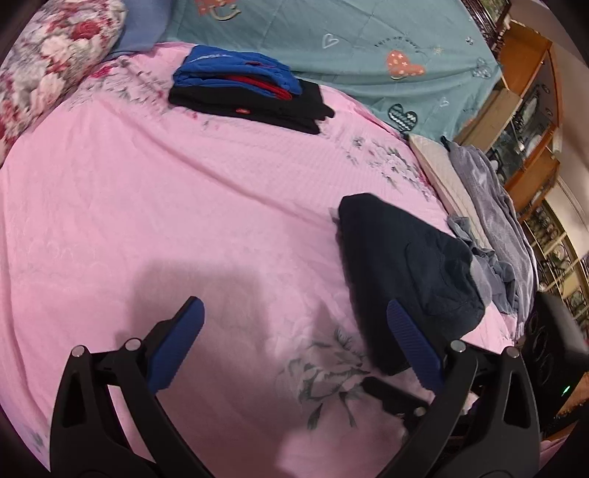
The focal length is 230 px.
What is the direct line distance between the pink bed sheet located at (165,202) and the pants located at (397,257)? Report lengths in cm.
22.5cm
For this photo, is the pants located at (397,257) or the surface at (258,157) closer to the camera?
The pants located at (397,257)
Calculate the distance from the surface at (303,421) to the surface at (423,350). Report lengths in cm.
9.7cm
